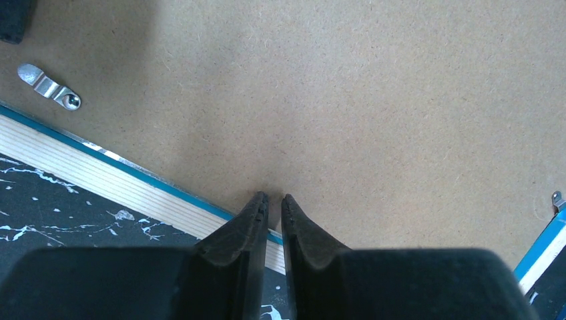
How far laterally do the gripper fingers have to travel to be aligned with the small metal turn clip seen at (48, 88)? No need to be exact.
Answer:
95 millimetres left
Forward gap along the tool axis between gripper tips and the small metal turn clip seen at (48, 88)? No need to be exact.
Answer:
approximately 20 millimetres
